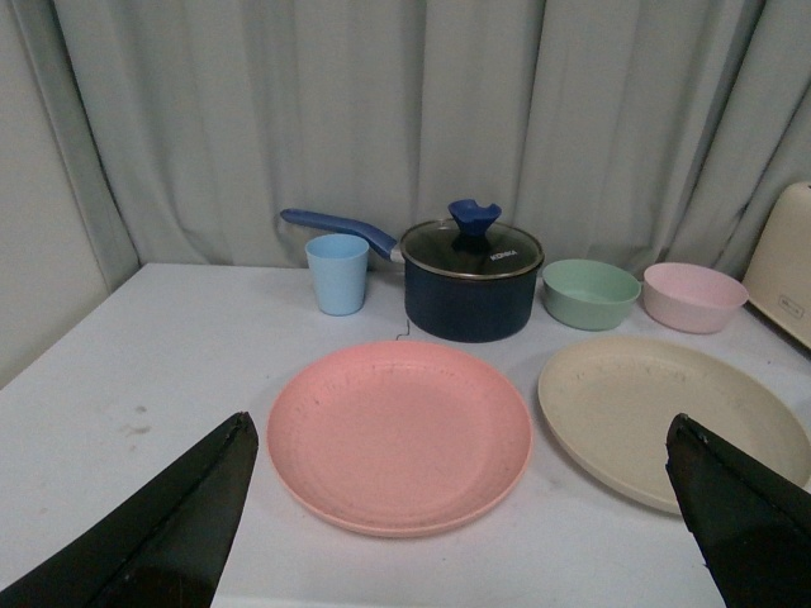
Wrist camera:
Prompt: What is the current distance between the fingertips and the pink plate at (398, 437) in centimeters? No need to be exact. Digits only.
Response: 36

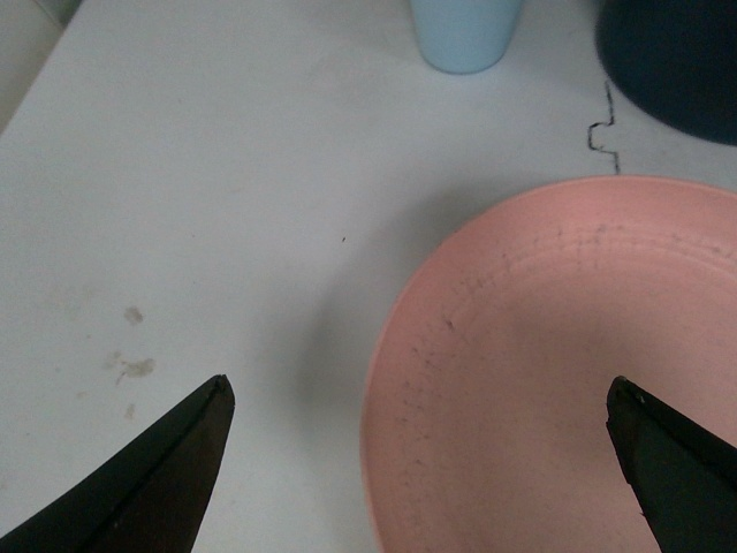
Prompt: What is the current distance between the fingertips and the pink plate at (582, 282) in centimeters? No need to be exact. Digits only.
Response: 15

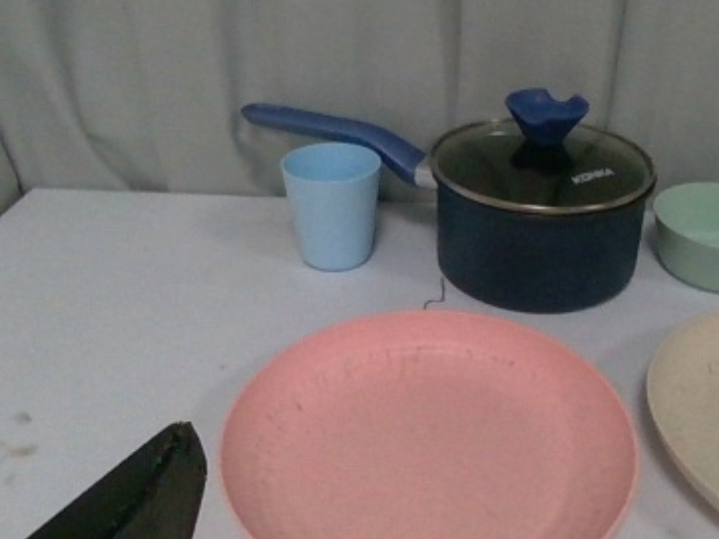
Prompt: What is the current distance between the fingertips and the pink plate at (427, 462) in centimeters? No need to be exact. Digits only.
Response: 37

